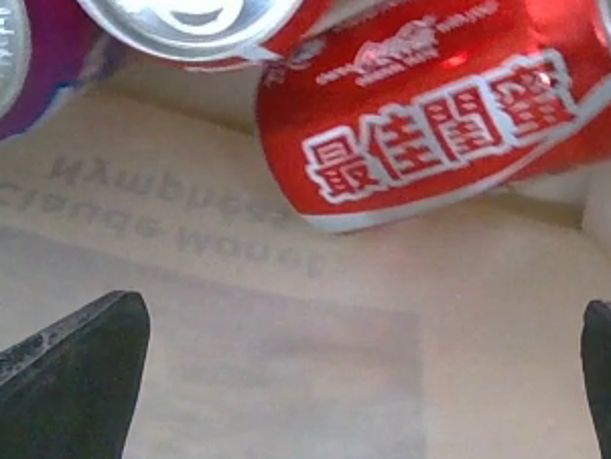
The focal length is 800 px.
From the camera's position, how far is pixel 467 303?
9.04 inches

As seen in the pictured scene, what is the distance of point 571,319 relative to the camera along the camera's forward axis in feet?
0.733

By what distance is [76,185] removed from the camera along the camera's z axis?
0.245 meters

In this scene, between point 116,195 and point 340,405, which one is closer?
point 340,405

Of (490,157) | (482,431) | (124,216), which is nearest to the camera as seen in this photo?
(482,431)

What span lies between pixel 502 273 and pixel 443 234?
0.027m

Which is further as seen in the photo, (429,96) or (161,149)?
(161,149)

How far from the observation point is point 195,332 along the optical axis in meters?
0.205

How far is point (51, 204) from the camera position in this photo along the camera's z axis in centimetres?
23.6

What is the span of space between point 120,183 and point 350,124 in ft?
0.251

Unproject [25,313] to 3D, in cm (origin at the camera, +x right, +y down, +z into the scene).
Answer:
(-6.7, 2.0, 19.6)

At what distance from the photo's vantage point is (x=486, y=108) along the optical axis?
19.8 centimetres

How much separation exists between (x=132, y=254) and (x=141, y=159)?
0.150 feet

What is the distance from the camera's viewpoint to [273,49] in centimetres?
18.0

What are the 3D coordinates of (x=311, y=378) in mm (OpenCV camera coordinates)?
(2, 36, 195)

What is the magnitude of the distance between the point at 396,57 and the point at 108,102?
11.4cm

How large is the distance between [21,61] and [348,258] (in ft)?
0.360

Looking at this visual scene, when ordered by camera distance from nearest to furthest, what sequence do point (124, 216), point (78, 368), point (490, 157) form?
point (78, 368) < point (490, 157) < point (124, 216)

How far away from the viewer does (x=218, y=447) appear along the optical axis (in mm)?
172

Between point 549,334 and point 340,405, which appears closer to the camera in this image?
point 340,405

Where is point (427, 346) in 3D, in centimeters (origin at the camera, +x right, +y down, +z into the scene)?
(3.2, 3.1, 20.9)

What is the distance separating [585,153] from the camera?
0.205m

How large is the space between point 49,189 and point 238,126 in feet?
0.235
